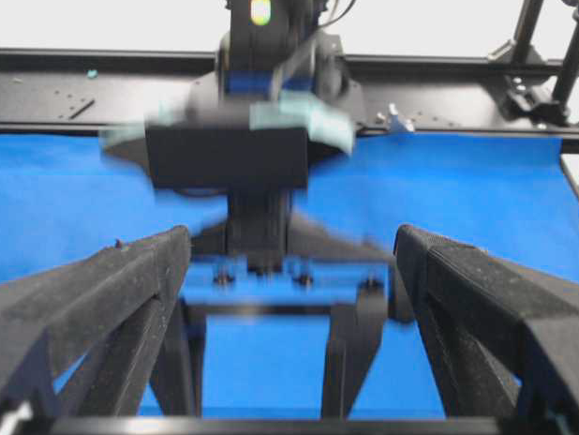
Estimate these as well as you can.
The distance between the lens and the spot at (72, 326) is 9.9 cm.
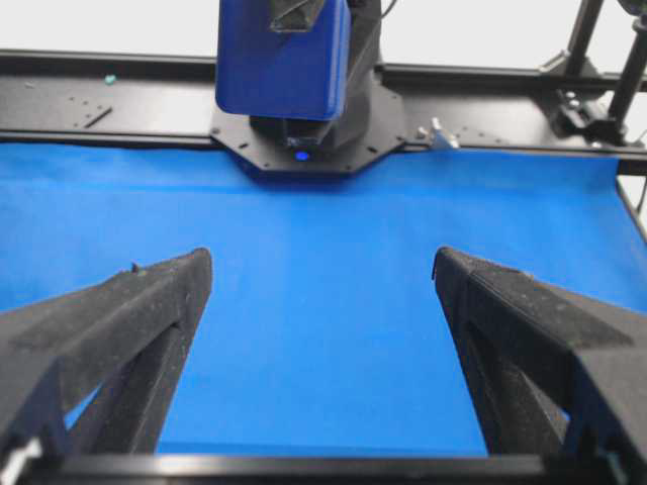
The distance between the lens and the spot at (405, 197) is 60.9 cm.
